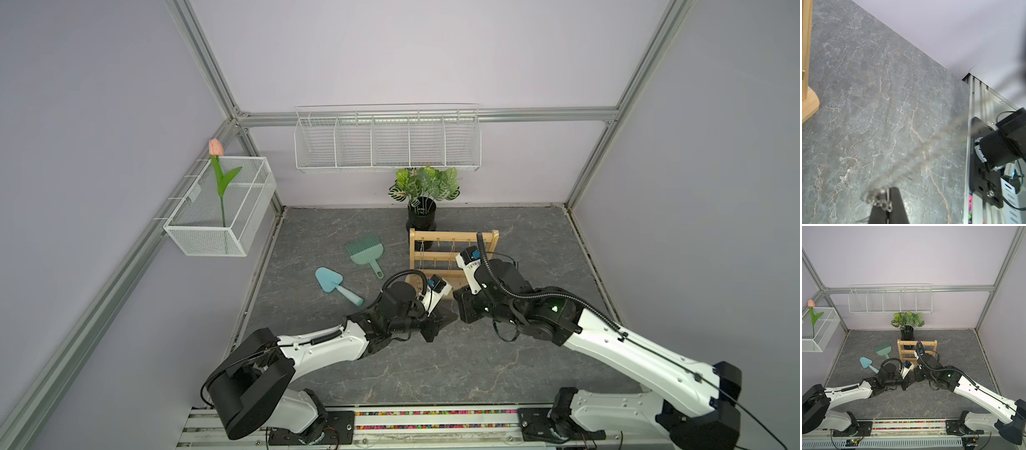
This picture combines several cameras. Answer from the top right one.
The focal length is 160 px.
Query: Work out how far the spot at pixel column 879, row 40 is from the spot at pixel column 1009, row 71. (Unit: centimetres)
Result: 45.3 centimetres
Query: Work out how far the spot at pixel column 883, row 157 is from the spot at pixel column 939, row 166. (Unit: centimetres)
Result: 11.4 centimetres
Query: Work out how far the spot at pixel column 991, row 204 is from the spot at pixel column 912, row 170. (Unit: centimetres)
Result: 17.1 centimetres
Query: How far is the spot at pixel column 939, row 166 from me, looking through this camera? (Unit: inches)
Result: 12.5 inches
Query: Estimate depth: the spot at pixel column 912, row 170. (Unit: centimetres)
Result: 27.9 centimetres
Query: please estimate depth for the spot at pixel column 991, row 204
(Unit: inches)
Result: 13.3 inches
